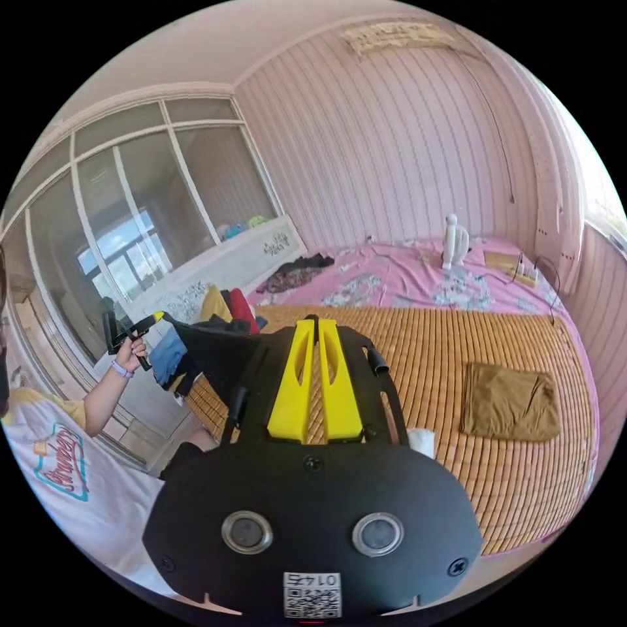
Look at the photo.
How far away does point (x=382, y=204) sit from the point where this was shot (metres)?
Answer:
1.471
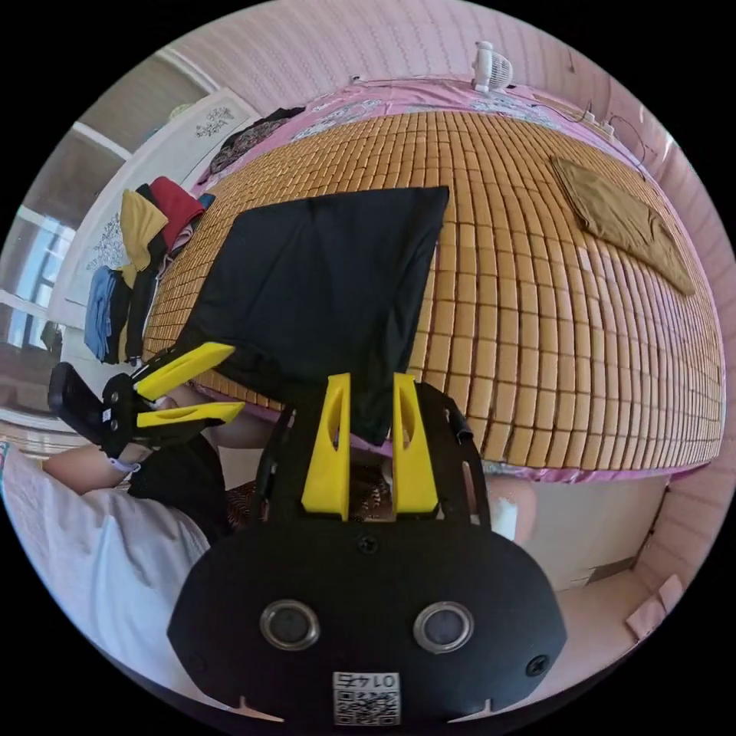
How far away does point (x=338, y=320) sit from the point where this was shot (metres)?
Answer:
0.244
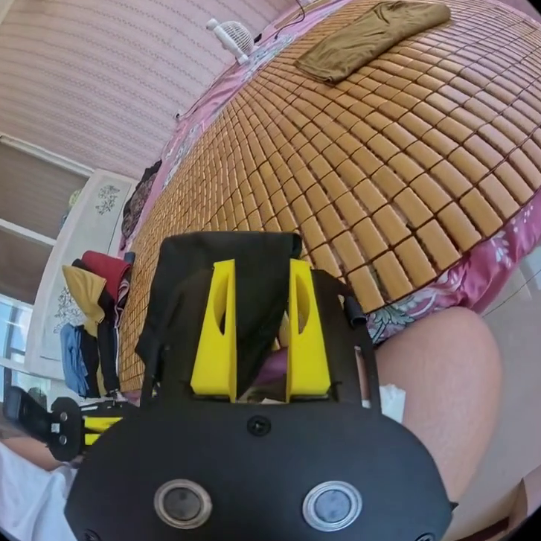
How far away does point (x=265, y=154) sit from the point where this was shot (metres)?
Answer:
0.334
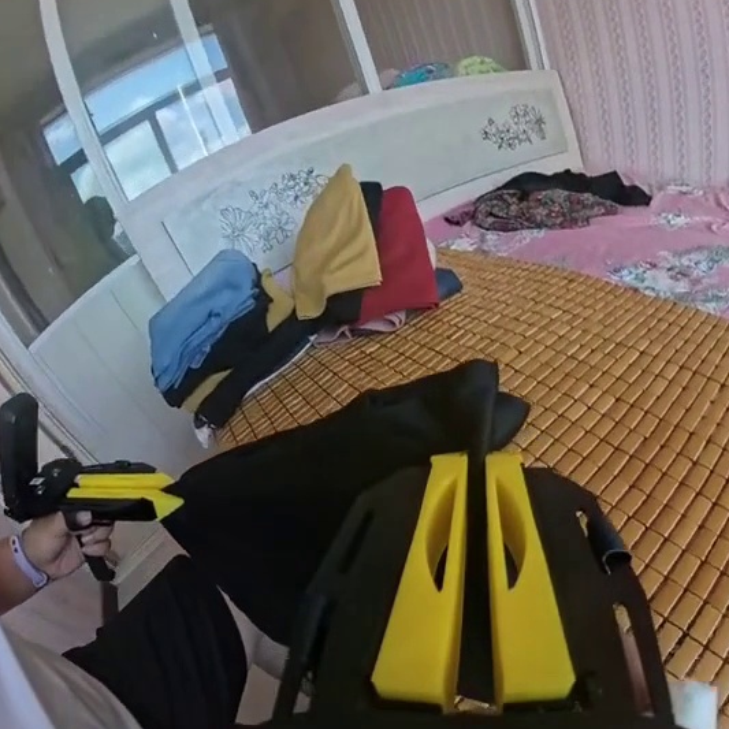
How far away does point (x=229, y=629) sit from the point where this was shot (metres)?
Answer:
0.425
